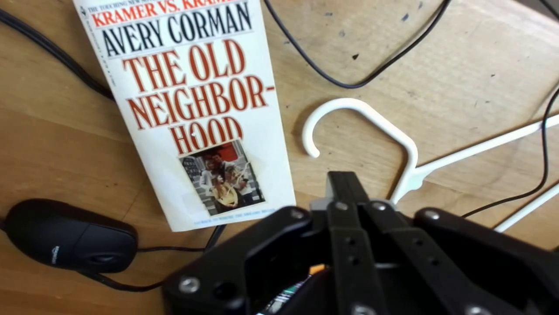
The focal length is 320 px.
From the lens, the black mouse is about twenty-six centimetres away.
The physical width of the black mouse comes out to five centimetres.
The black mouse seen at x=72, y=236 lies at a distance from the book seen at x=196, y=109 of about sixteen centimetres.
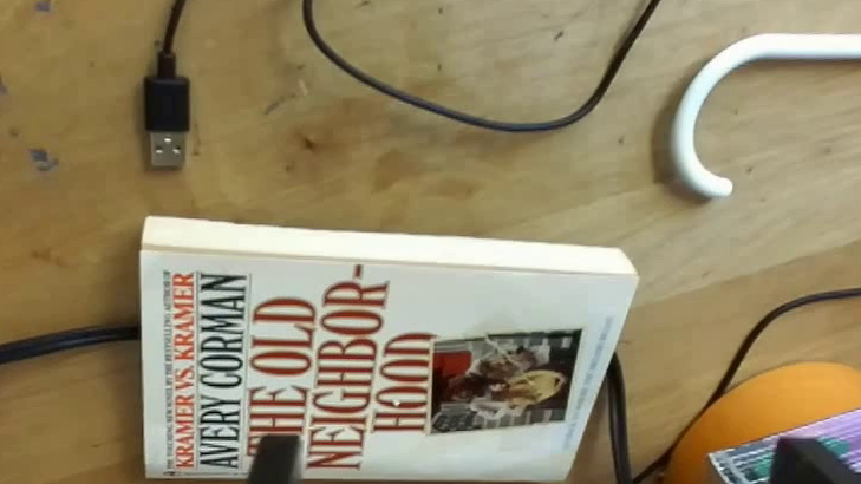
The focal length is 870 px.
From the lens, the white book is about thirty-two centimetres away.
